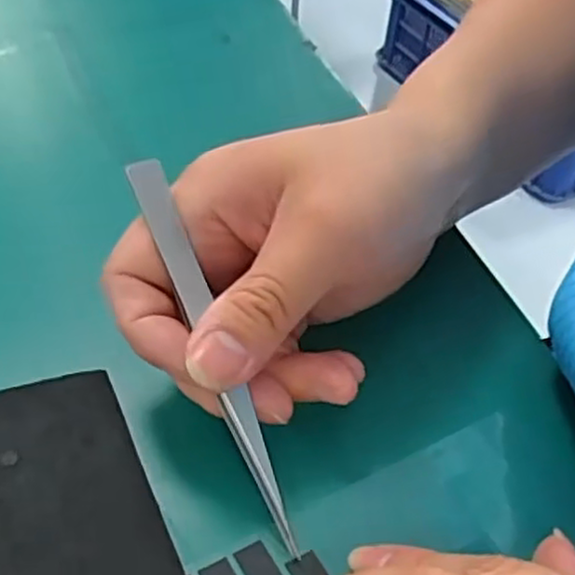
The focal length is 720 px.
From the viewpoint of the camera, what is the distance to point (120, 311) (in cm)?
20.9

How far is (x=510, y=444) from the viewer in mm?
245

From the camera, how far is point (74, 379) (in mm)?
232

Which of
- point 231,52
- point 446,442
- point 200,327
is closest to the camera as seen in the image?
point 200,327

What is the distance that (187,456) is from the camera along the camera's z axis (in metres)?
0.24

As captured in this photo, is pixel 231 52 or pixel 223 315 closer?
pixel 223 315

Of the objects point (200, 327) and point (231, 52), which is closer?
point (200, 327)

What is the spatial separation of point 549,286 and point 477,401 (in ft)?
1.53

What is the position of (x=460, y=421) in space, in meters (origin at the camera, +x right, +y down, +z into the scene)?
(0.058, 0.046, 0.249)

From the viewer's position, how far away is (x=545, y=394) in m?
0.26

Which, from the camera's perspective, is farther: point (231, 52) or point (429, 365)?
point (231, 52)

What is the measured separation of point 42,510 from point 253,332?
0.08 meters

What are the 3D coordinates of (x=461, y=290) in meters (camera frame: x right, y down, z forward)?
(0.065, 0.003, 0.290)

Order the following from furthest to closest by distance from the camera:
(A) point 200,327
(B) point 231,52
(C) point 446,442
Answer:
(B) point 231,52, (C) point 446,442, (A) point 200,327

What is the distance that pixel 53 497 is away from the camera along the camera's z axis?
201 mm

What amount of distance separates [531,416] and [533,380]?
1.8 cm

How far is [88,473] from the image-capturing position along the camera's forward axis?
210 mm

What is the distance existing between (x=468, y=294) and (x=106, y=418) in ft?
0.48

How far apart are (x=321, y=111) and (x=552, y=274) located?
34.8 centimetres

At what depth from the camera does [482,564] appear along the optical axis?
0.592 feet

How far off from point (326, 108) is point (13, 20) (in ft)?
0.61

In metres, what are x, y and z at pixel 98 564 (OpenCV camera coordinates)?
(-0.053, 0.078, 0.191)

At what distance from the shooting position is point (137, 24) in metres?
0.40
